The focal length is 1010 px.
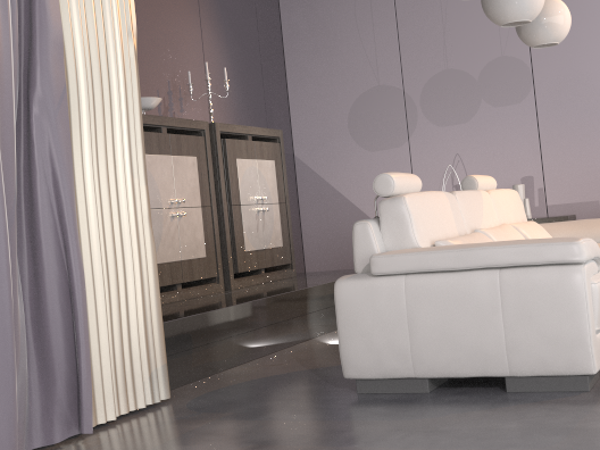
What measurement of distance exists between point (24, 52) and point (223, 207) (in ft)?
10.3

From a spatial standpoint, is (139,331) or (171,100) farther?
(171,100)

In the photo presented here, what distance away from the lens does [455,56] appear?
8.01m

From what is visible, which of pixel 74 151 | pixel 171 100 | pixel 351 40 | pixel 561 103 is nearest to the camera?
pixel 74 151

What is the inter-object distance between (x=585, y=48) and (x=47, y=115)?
534 centimetres

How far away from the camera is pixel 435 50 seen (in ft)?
26.5

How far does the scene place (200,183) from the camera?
20.0ft

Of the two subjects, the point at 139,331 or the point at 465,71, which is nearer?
the point at 139,331

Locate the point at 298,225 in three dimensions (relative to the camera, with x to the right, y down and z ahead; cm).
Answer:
(-2, 0, 852)

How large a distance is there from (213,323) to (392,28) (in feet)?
13.4

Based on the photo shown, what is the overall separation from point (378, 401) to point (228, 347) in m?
1.38

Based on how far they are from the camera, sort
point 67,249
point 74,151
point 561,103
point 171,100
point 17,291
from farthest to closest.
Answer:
point 561,103, point 171,100, point 74,151, point 67,249, point 17,291

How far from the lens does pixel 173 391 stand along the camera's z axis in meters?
4.38

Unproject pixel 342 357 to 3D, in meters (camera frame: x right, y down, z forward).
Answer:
(0.16, 0.51, 3.93)

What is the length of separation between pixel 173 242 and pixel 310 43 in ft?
10.7

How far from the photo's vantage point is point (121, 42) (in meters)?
3.99

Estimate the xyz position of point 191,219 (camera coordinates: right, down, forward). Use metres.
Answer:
(-0.65, -0.03, 5.95)

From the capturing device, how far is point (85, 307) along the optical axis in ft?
10.9

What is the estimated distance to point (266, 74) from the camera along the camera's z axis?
26.9ft

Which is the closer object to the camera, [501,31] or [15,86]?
[15,86]

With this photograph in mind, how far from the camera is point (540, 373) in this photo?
12.0 ft

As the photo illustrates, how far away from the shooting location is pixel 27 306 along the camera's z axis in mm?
3274

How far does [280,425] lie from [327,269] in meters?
5.06
